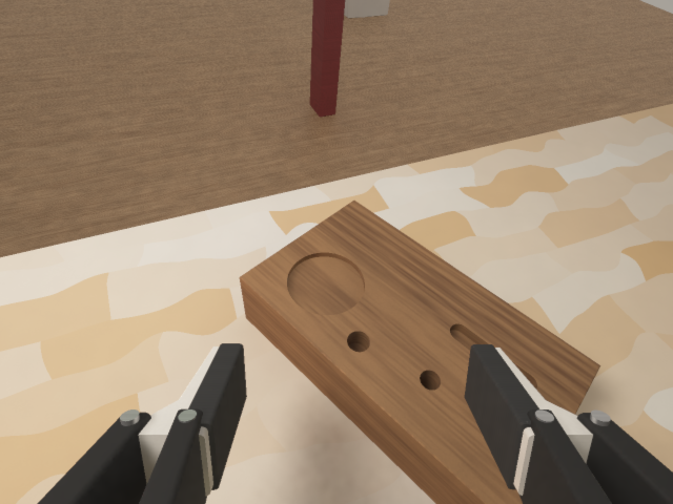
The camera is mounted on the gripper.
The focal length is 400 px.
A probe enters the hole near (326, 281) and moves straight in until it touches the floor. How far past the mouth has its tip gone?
3 millimeters
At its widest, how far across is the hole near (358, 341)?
11 millimeters
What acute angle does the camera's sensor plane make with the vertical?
49°
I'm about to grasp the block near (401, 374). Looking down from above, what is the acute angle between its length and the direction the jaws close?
44°
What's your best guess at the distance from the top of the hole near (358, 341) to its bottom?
11 millimeters
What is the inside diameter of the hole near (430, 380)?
9 millimeters
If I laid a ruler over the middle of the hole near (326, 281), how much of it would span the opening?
40 millimeters
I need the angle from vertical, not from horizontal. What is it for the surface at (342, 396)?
0°
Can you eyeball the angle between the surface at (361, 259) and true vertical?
89°
